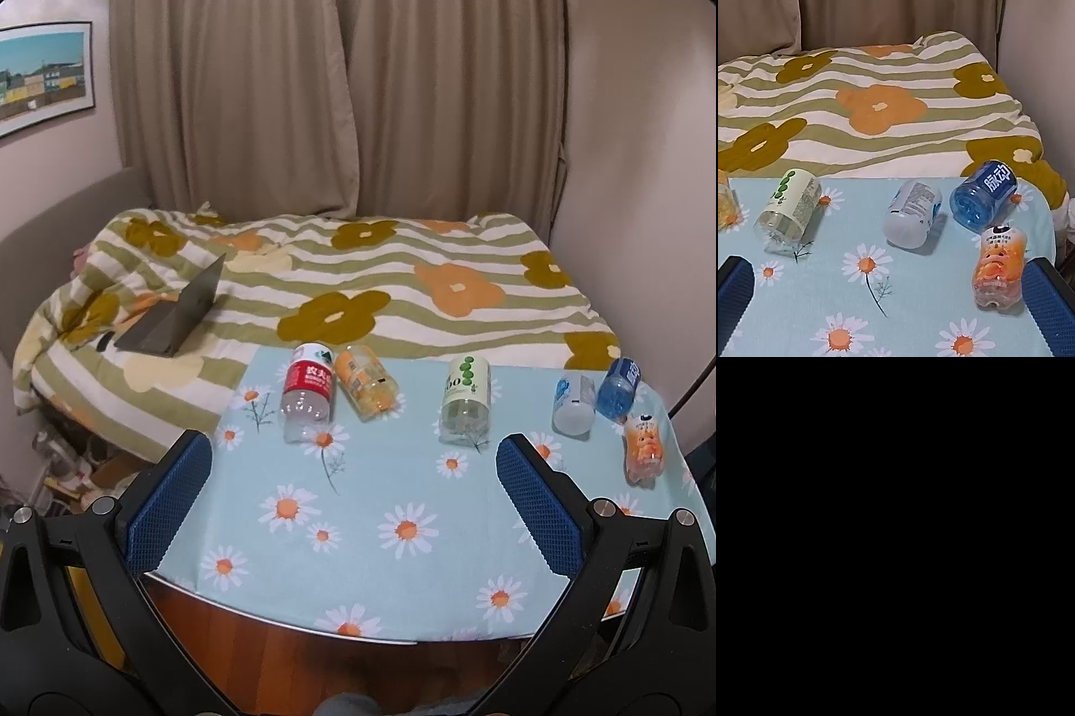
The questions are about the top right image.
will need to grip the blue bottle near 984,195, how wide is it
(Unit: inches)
About 2.6 inches.

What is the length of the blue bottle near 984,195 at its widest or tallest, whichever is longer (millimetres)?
It's 104 millimetres long.

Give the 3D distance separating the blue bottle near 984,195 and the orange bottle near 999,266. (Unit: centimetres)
I get 10.5 centimetres.

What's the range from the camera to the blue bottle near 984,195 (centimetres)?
Maybe 39.1 centimetres.

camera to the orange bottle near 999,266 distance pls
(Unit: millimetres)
Roughly 313 millimetres from the viewpoint.

